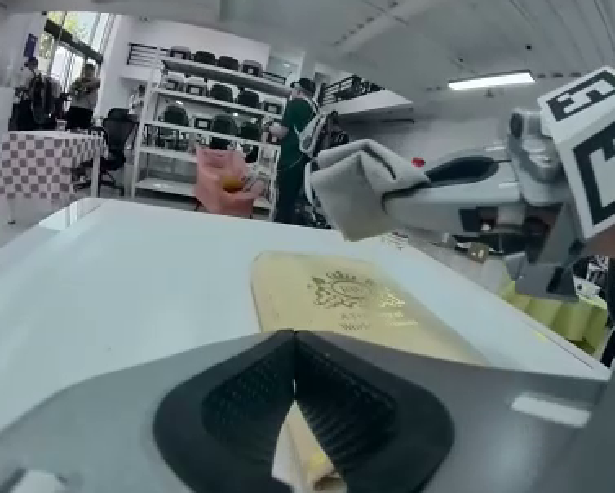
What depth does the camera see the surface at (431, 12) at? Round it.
about 6 ft

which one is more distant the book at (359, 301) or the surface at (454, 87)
the surface at (454, 87)

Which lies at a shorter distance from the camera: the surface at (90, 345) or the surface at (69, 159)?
the surface at (90, 345)

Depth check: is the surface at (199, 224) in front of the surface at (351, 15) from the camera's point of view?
yes

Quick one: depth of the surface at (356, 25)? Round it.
about 8 ft

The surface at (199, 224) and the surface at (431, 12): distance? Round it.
about 11 ft

